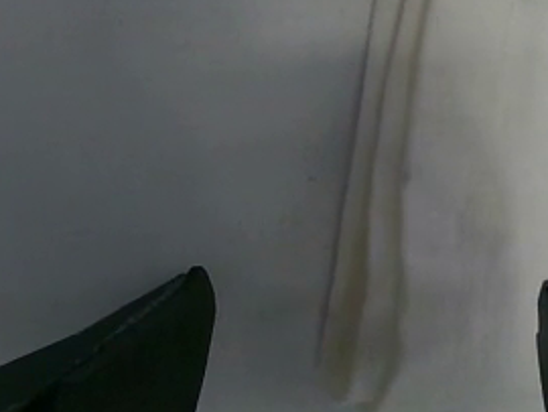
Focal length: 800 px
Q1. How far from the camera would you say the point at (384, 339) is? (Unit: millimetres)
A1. About 173 millimetres from the camera.

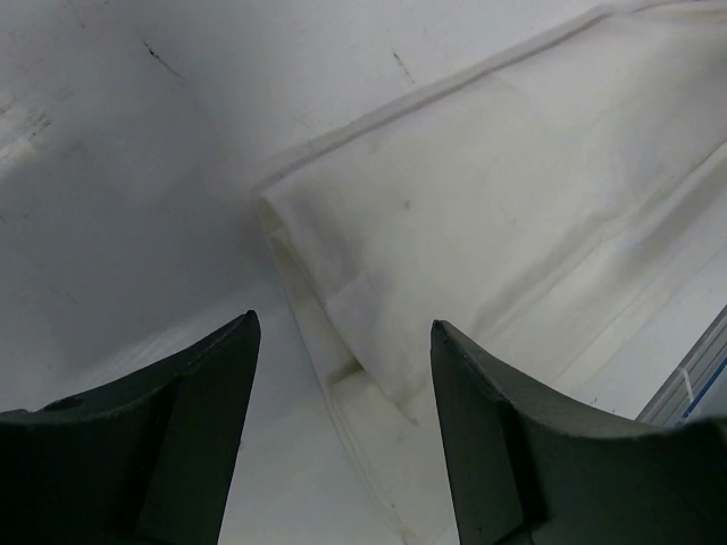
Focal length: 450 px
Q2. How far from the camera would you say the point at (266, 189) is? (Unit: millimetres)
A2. About 159 millimetres from the camera.

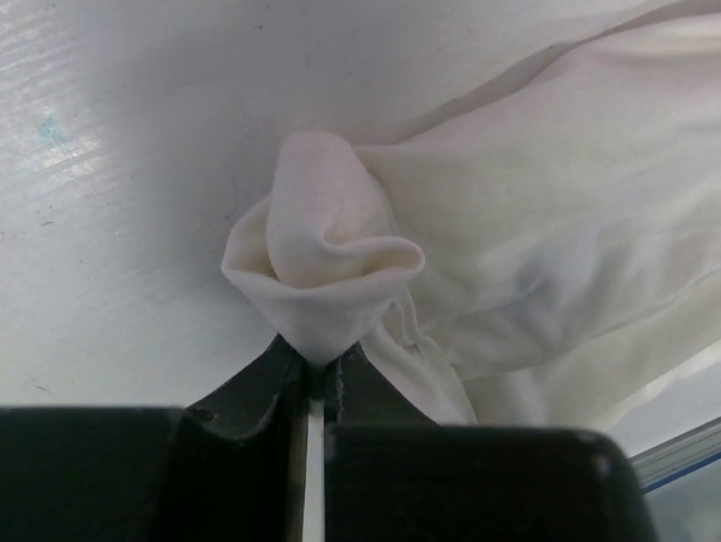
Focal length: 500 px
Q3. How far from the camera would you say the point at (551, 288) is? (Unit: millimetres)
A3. About 168 millimetres from the camera.

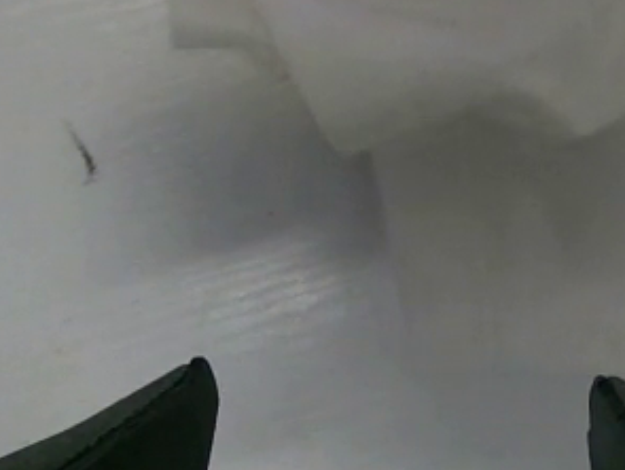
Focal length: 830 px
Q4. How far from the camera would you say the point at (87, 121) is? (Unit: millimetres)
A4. About 191 millimetres from the camera.

